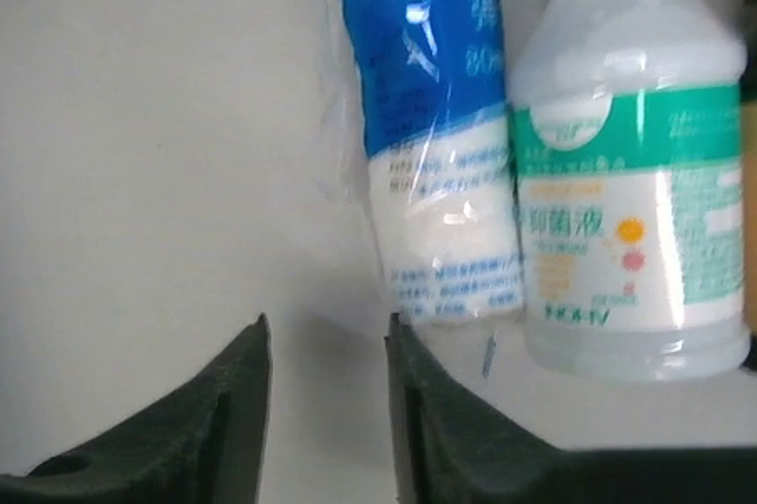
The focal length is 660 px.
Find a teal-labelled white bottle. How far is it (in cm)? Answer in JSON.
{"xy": [627, 72], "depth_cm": 11.7}
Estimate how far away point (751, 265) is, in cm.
13.1
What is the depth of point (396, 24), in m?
0.127
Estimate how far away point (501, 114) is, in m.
0.135
